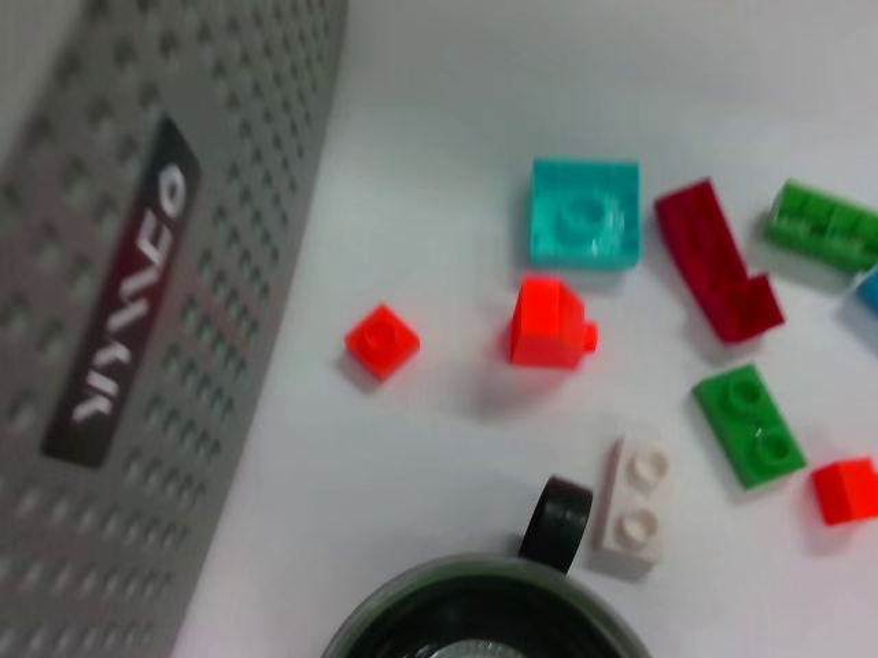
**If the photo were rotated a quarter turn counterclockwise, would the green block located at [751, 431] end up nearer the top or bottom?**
top

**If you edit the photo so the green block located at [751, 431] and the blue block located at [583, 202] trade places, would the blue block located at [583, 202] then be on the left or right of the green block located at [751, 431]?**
right

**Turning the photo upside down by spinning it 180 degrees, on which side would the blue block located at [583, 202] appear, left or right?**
left

